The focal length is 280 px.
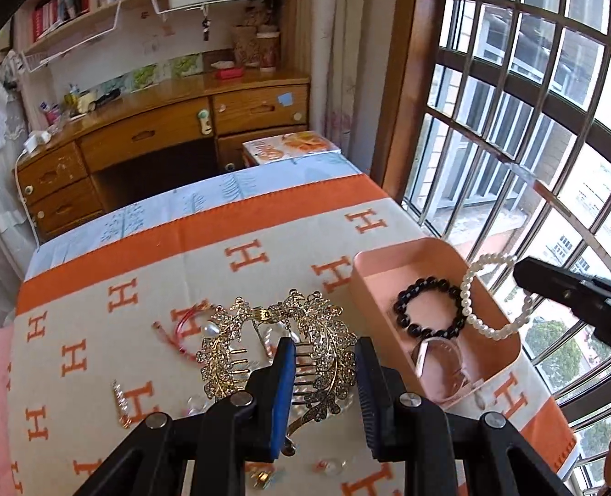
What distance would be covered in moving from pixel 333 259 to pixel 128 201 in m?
1.073

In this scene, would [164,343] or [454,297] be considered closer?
[164,343]

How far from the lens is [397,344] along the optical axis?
22.0 cm

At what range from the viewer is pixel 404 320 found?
0.272 m

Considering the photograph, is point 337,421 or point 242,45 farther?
point 242,45

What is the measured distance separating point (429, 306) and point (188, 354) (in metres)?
0.266

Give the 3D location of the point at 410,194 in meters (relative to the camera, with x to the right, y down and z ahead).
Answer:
(0.372, -0.196, 0.950)

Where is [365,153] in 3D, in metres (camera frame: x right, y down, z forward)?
(0.214, -0.350, 0.976)

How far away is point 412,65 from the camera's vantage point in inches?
25.03

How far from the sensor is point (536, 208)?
0.481 metres

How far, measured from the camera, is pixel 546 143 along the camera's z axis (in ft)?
1.343

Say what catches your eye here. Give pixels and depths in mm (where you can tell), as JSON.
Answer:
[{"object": "gold leaf hair comb", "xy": [335, 339]}, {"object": "watch", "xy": [437, 358], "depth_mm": 244}, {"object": "orange-and-cream blanket", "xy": [92, 331], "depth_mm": 264}]

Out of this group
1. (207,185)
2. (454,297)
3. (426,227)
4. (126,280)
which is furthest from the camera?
(426,227)

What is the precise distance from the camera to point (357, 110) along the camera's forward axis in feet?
3.049

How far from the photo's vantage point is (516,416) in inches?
7.60

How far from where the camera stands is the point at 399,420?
0.068 metres

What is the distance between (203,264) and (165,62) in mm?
1280

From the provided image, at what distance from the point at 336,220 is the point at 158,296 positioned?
0.259 m
